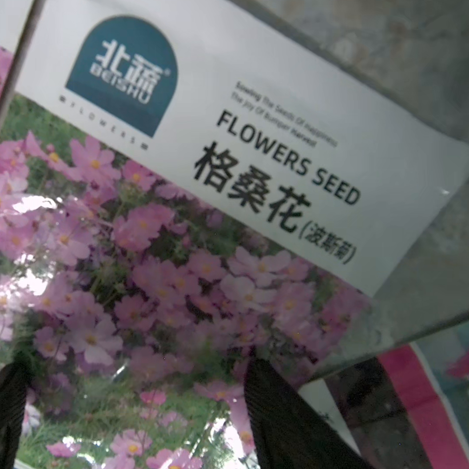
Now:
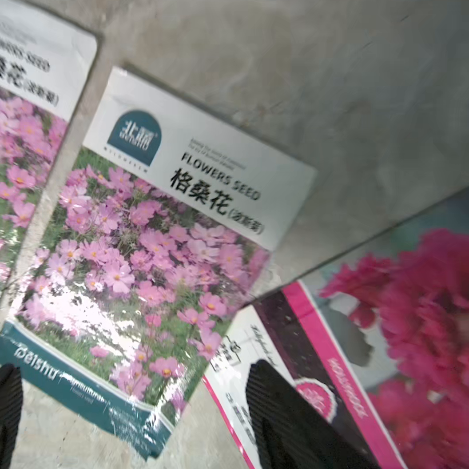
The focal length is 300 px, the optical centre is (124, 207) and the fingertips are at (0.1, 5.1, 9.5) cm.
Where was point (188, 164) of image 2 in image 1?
[231, 133]
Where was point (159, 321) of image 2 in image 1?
[164, 398]
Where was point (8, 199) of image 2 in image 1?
out of view
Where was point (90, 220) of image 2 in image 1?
[37, 240]
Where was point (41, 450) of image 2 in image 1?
out of view
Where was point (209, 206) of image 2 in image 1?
[267, 216]
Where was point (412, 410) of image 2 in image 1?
out of view
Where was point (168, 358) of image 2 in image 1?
[177, 449]
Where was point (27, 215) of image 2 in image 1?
out of view
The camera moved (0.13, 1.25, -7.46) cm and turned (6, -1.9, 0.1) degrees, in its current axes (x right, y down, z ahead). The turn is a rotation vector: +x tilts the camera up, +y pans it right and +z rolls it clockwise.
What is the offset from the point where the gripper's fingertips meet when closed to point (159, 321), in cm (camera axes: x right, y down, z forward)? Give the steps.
Match in image 1: (164, 398)
Lens distortion: small
Without the rotation = (164, 398) rotated by (-6, 1.9, -0.1) degrees = (178, 447)
Parallax in y = 447 - 321 = 126 px
Pixels from centre = 447 - 207 = 240 px
Depth = (focal length * move down - pixels from centre * move ahead) / parallax = (300 * 1.25 - 240 * (-7.46)) / 126 = (375 - (-1790.4)) / 126 = 2165.4 / 126 = 17.2 cm
Right of the camera ≈ 2.0 cm
Down from the camera ≈ 6.0 cm
From the fingertips = (right, down, depth) - fingertips = (2.0, 6.0, 17.2) - (0.1, 5.1, 9.5) = (1.9, 0.9, 7.7) cm
Between the fingers? no
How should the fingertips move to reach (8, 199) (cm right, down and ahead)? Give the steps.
Match in image 1: out of view, so can't triangulate
Estimated depth ≈ 17.3 cm
Right of the camera = (x - centre x) * depth / focal length = (8 - 124) * 17.3 / 300 = -6.7 cm
Down from the camera = (y - centre y) * depth / focal length = (199 - 207) * 17.3 / 300 = -0.5 cm
From the fingertips = (right, down, depth) - fingertips = (-6.7, -0.5, 17.3) - (0.1, 5.1, 9.5) = (-6.8, -5.6, 7.8) cm
Between the fingers? no
